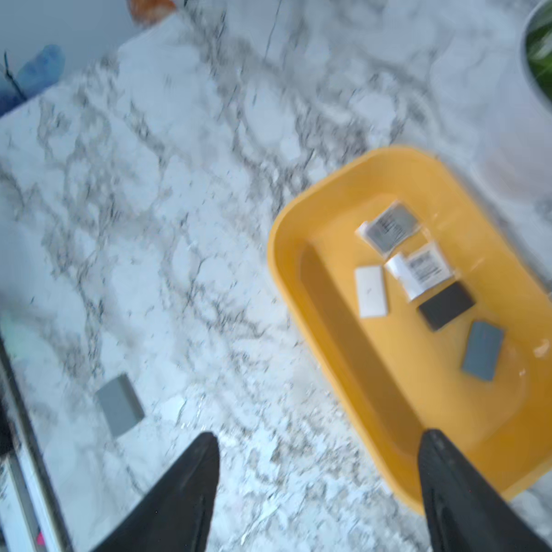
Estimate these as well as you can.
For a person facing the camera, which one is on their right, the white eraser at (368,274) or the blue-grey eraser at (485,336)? The white eraser.
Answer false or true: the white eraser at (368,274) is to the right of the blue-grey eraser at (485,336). False.
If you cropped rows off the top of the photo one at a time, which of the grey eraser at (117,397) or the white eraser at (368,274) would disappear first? The white eraser.
